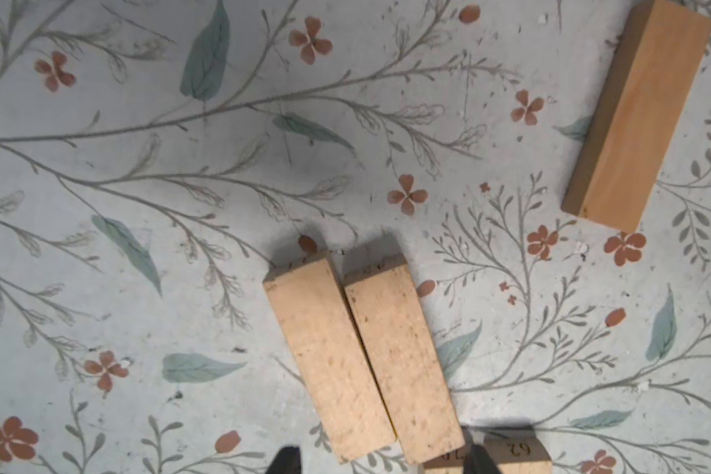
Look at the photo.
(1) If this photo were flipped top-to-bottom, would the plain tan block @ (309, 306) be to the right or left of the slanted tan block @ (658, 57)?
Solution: Left
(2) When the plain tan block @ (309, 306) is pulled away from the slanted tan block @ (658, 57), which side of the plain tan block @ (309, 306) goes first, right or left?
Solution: Left
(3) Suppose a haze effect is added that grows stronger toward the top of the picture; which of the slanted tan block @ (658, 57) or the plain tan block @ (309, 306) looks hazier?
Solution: The slanted tan block
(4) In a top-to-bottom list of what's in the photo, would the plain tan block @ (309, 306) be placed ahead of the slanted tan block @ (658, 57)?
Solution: No
